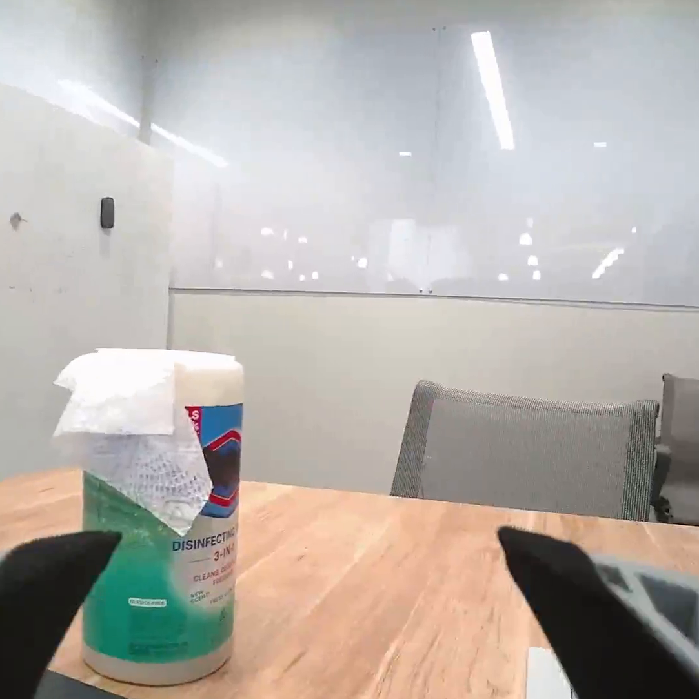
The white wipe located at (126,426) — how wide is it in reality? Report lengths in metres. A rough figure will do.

~0.08 metres.

